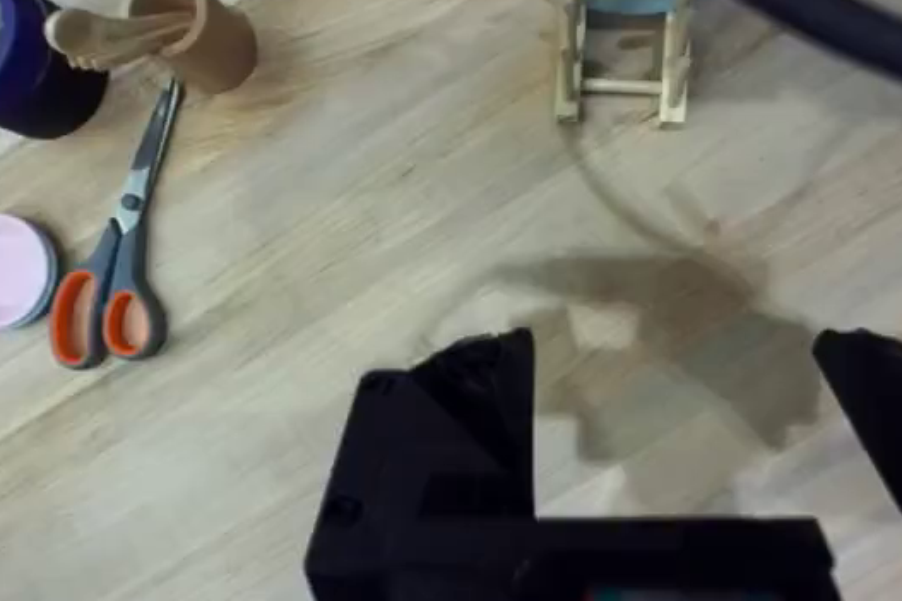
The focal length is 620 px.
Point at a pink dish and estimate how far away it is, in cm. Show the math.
Pixel: (17, 269)
Edge pixels: (26, 220), (26, 324)
Apparent size = 324 - 220 = 104 px
Physical size ~ 7.2 cm
Distance from the camera = focal length * physical size / apparent size = 620 * 7.2 / 104 = 42.9 cm
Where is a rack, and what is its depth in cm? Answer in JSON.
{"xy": [673, 88], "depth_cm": 39.3}
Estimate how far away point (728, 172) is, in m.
0.405
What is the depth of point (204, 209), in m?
0.436
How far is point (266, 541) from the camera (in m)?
0.416
